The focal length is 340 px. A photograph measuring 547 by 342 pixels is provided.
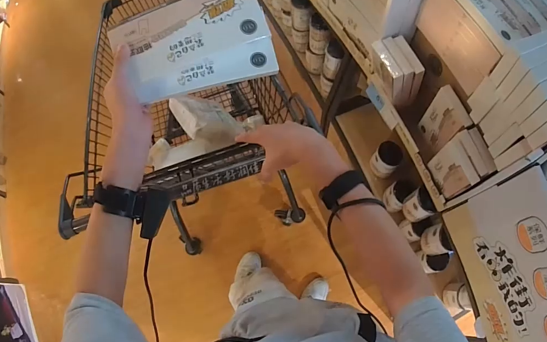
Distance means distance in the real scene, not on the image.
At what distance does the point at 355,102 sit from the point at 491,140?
742 millimetres

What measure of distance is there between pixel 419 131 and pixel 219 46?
63.2 cm

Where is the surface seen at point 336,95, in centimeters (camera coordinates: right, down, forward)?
(22.7, -26.8, 117.7)

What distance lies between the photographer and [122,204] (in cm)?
39.2

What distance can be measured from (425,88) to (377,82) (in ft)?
0.46

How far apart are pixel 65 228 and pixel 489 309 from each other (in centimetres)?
95.4

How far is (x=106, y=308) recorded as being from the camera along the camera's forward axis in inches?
13.42

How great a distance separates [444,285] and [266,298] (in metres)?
0.74

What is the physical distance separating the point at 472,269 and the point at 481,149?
29.7 cm

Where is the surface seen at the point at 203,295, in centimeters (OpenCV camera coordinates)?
(-33.5, 61.1, 156.0)

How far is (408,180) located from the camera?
40.21 inches

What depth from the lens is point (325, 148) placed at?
1.575 feet

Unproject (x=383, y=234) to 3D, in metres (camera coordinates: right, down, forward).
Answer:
(0.141, 0.078, 0.412)

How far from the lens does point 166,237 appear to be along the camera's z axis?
157.8cm

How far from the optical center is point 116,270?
39.0 cm

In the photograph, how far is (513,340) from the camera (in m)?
0.56

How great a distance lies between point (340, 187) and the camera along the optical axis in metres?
0.46

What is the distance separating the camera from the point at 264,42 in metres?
0.45
